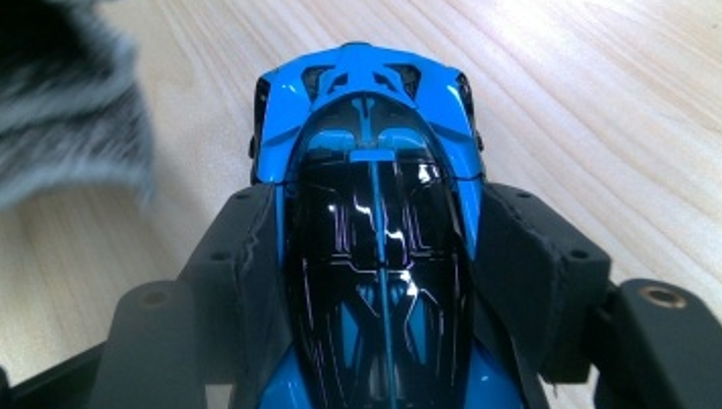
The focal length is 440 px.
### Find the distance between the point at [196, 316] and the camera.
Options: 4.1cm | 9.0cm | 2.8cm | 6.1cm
6.1cm

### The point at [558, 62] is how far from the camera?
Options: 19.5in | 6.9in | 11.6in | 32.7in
6.9in

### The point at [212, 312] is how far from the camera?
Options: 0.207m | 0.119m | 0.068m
0.068m

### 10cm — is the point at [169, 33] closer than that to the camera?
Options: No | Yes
No

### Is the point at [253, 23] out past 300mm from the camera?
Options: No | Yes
No

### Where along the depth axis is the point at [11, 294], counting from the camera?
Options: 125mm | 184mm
125mm

